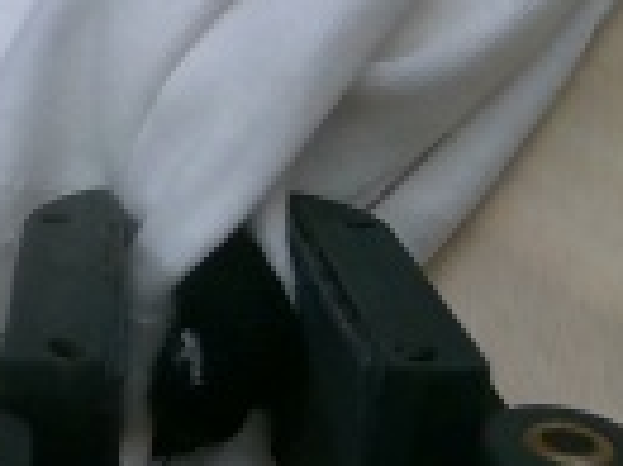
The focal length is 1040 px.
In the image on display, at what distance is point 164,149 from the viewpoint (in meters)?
0.091

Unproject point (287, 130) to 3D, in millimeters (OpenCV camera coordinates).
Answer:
(-2, -9, 89)

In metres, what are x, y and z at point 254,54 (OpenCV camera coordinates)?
(-0.005, -0.015, 0.089)

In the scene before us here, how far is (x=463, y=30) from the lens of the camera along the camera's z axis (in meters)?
0.099

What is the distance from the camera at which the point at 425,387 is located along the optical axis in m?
0.073

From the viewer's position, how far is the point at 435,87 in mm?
98

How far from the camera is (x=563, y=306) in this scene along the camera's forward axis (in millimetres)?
117

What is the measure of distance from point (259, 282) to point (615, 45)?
0.051 m

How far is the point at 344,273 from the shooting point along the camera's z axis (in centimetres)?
8.3

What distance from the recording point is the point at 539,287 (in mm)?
118

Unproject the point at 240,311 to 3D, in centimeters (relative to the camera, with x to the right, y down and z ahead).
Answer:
(-0.6, 0.6, 8.5)

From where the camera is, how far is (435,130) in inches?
3.97

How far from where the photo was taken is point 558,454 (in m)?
0.074
